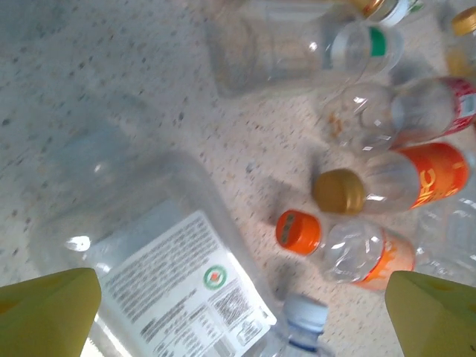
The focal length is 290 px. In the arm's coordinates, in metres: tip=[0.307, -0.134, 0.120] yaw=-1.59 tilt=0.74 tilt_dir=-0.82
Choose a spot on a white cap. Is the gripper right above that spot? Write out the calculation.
White cap: pixel (306, 312)
Spot straight below the gripper: (177, 249)
Gap right in the picture ≈ 0.100 m
Gap up in the picture ≈ -0.059 m
Picture right, in the arm's axes = (cos(yaw), sin(yaw)) = (cos(-1.59), sin(-1.59)) = (-0.019, -1.000)
Picture up, in the arm's axes = (-sin(yaw), cos(yaw)) = (1.000, -0.019)
Move = gap right × picture right + gap up × picture up = 0.100 × (-0.019, -1.000) + (-0.059) × (1.000, -0.019) = (-0.061, -0.099) m
Target = tip + move = (0.307, -0.134) + (-0.061, -0.099) = (0.246, -0.233) m
Length of the move = √((-0.061)² + (-0.099)²) = 0.116 m
Lined up (within 0.02 m)? 0.116 ≥ 0.02, so no
